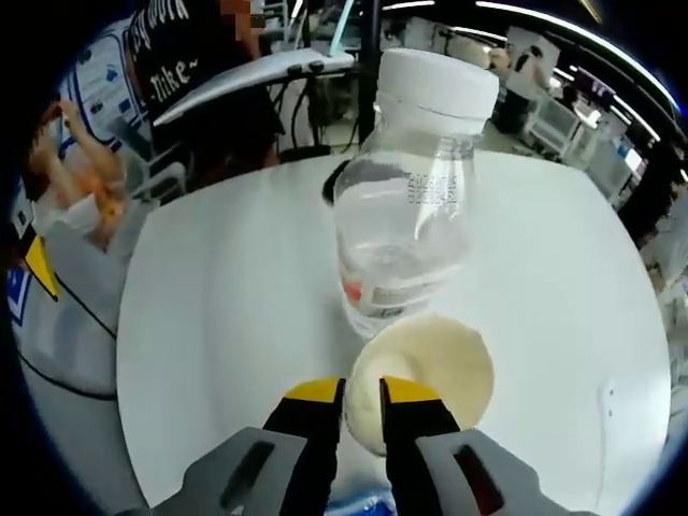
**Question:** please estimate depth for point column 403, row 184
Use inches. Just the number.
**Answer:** 2.5

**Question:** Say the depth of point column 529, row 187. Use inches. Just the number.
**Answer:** 12.3

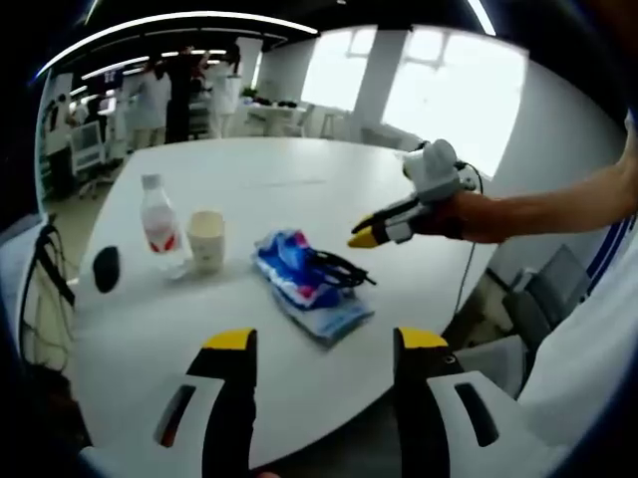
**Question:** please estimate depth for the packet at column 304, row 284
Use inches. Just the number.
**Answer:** 12.6

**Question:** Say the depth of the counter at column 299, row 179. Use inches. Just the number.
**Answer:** 26.7

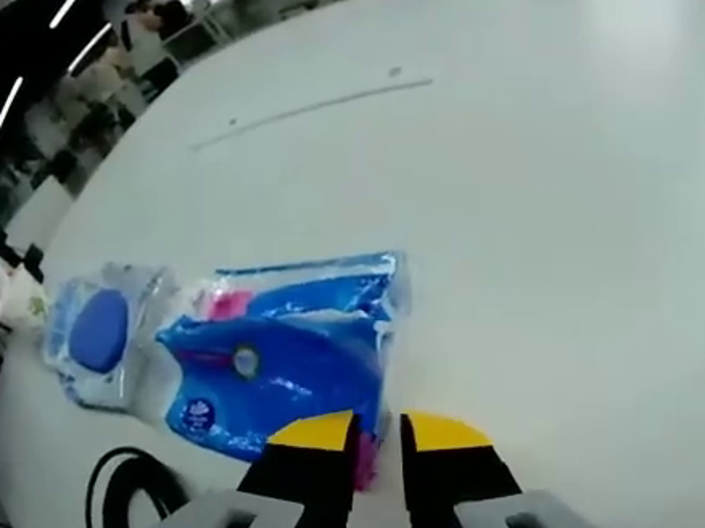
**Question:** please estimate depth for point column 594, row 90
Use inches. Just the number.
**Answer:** 7.7

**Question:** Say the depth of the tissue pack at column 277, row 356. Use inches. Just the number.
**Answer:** 4.6

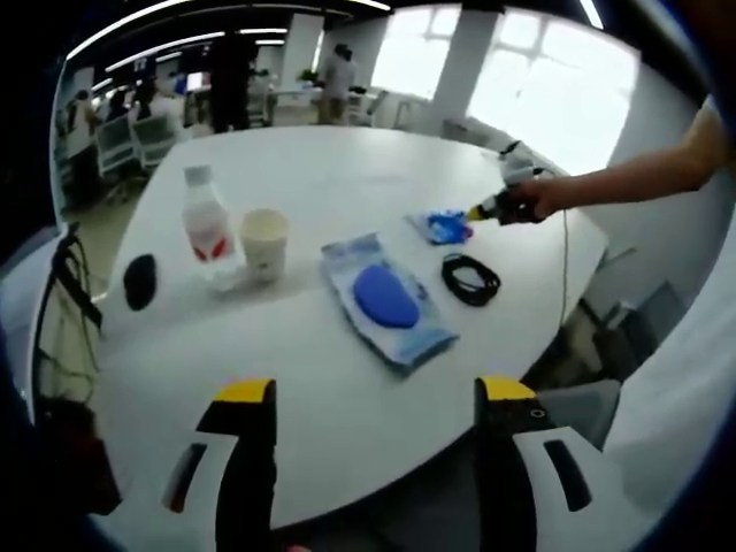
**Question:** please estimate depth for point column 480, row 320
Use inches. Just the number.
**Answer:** 14.2

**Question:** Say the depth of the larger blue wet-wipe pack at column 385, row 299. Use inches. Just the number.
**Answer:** 13.2

